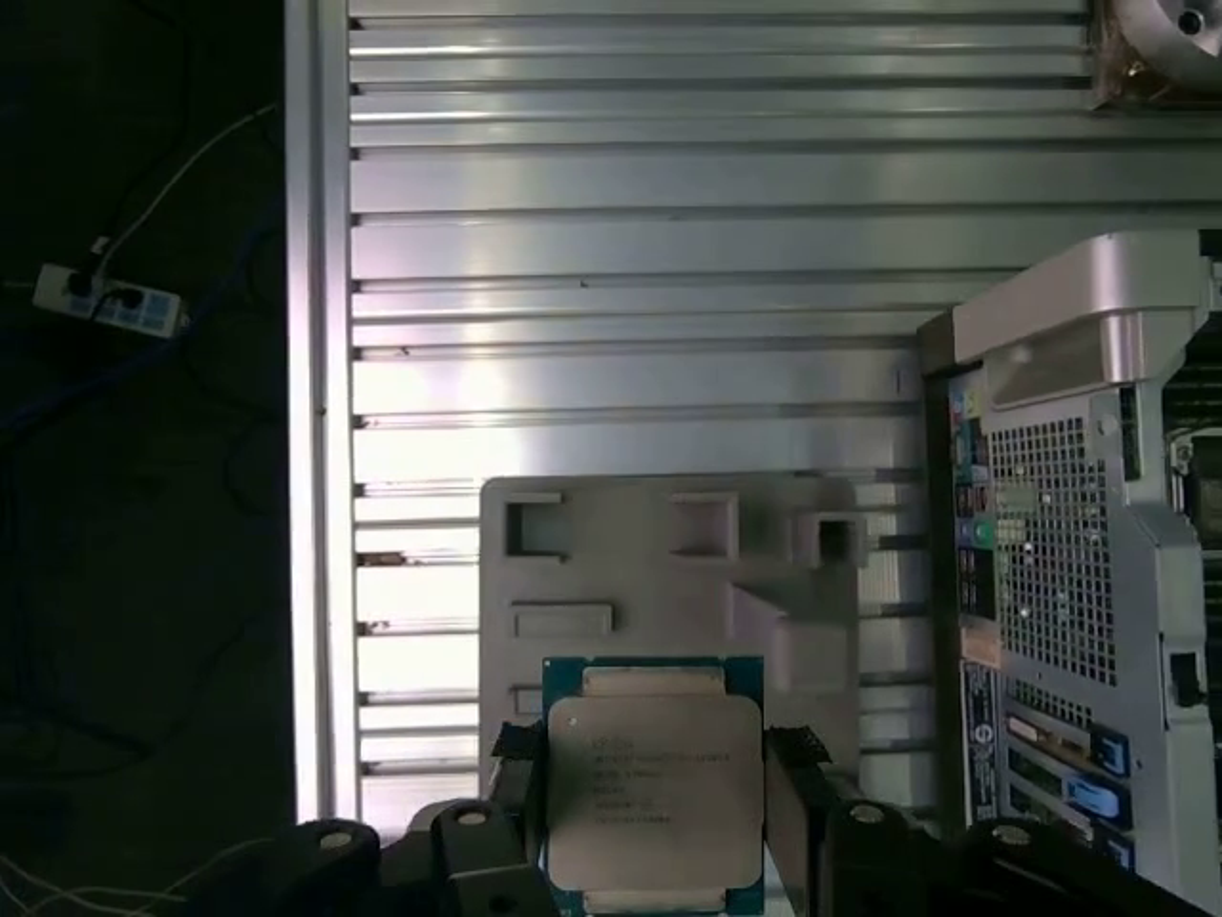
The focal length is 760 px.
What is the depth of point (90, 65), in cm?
126.2
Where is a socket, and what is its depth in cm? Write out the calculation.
Pixel: (159, 316)
Edges: (37, 284), (184, 320)
Size in pixels = √((184 - 37)² + (320 - 284)²) = 151 px
True size ≈ 24.2 cm
Distance = focal length · true size / size in pixels = 760 · 24.2 / 151 = 121.8 cm
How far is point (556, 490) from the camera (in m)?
0.433
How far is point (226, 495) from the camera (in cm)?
122.5
